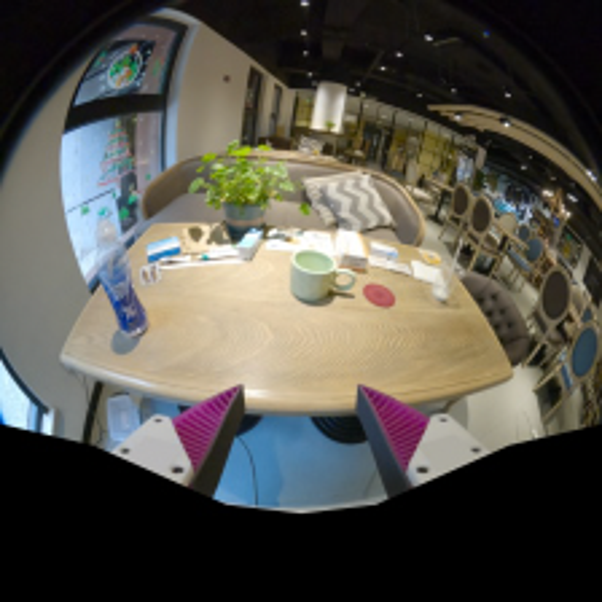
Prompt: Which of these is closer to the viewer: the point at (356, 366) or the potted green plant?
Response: The point at (356, 366).

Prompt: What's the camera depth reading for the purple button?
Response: I can't spot any purple button.

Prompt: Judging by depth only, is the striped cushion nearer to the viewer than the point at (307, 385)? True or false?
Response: False.

